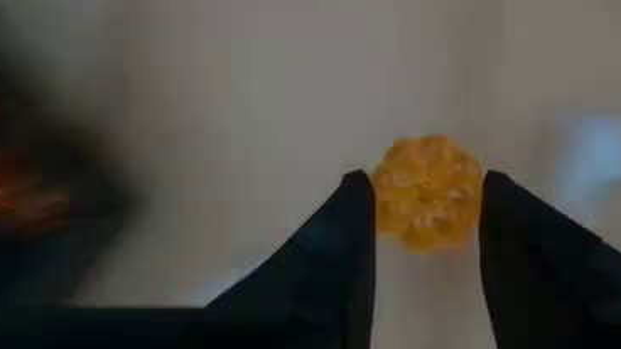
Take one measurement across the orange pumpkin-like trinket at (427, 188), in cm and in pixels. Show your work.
Actual size ≈ 2.1 cm
Edges: (427, 137), (427, 252)
Size in pixels = 252 − 137 = 115 px
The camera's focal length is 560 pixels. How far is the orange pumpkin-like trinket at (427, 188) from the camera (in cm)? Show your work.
Depth = focal length × actual size ÷ size in pixels = 560 × 2.1 ÷ 115 = 10.2 cm
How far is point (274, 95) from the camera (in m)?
0.179
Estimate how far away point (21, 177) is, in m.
0.190
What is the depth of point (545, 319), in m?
0.071
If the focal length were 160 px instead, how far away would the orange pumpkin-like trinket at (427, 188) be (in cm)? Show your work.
Depth = focal length × actual size ÷ size in pixels = 160 × 2.1 ÷ 115 = 2.9 cm
